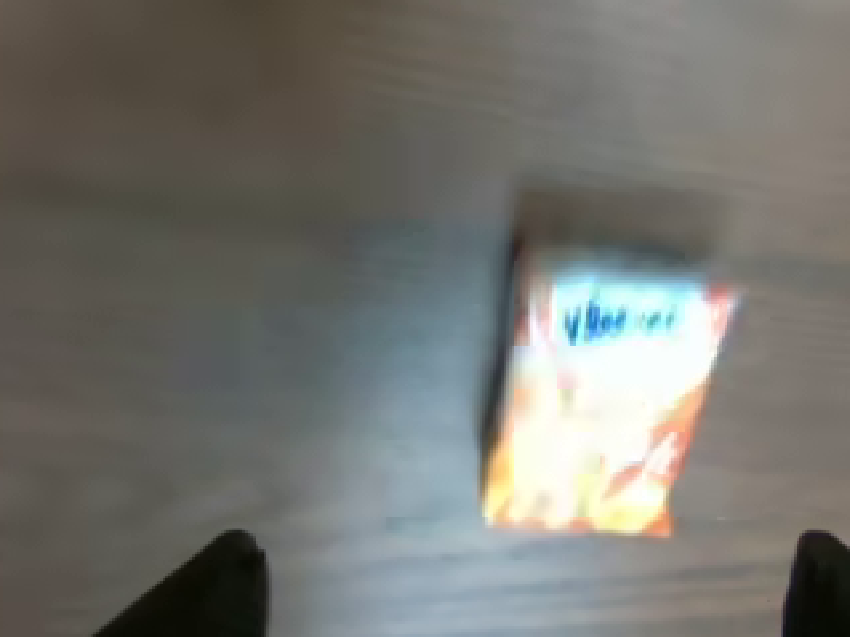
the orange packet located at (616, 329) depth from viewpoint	21.8 cm
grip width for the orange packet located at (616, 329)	5.1 cm
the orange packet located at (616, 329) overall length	7.4 cm
